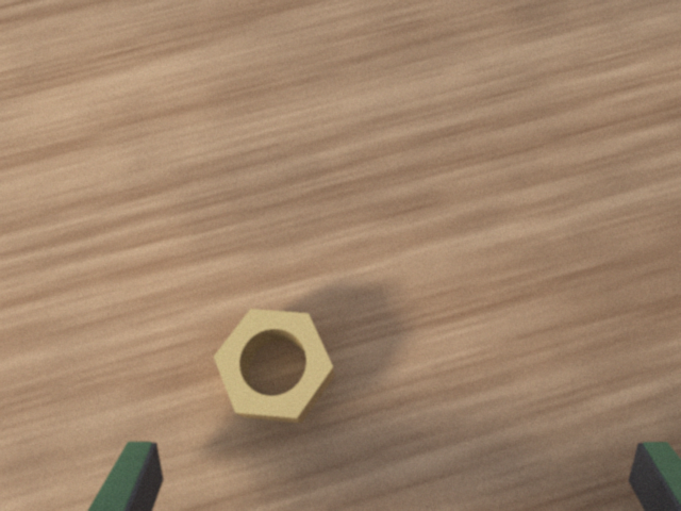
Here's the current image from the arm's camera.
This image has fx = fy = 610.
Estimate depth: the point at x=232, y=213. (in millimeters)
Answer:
178
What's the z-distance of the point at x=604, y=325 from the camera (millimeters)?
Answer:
163
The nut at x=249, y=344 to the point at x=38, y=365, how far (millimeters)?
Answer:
60
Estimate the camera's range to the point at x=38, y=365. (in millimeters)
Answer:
165
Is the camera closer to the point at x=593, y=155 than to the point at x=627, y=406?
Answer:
no
